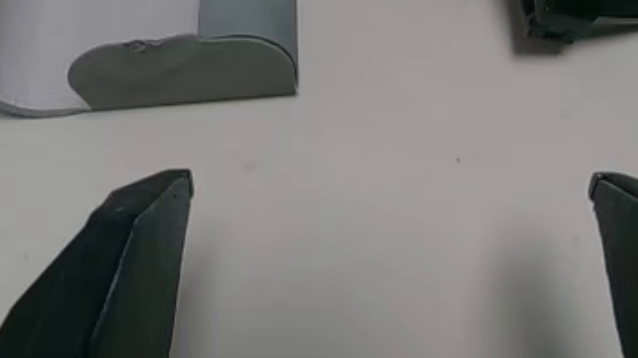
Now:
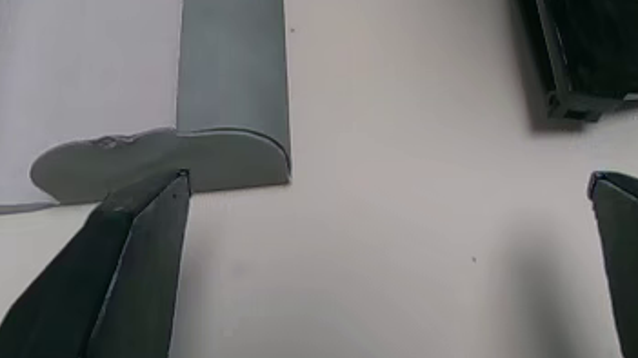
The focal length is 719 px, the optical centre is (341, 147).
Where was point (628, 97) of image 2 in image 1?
[599, 20]
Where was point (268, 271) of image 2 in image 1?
[276, 165]
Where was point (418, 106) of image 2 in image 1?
[414, 28]
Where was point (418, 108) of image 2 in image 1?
[414, 30]
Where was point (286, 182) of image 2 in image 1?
[293, 93]
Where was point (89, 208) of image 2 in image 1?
[118, 112]
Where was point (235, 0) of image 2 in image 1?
out of view
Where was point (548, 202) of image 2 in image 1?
[526, 110]
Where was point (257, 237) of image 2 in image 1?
[266, 136]
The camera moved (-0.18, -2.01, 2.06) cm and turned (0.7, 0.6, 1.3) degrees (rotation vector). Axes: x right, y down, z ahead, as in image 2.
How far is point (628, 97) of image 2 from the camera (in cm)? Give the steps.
Match in image 1: (599, 20)
Lens distortion: small
With the camera's turn undone = (599, 20) rotated by (-0.7, -0.6, -1.3) degrees = (587, 24)
Parallax in y = 24 - 97 = -73 px
Pixels from centre = 24 - 147 = -123 px
Depth = (focal length · move down - pixels from centre · move ahead) / parallax = (719 · (-2.01) - (-123) · 2.06) / (-73) = (-1445.19 - (-253.38)) / (-73) = -1191.81 / (-73) = 16.3 cm
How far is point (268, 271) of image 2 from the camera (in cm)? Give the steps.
Match in image 1: (276, 165)
Lens distortion: small
With the camera's turn undone = (276, 165) rotated by (-0.7, -0.6, -1.3) degrees = (269, 175)
Parallax in y = 175 - 271 = -96 px
Pixels from centre = 175 - 147 = 28 px
Depth = (focal length · move down - pixels from centre · move ahead) / parallax = (719 · (-2.01) - 28 · 2.06) / (-96) = (-1445.19 - 57.68) / (-96) = -1502.87 / (-96) = 15.7 cm
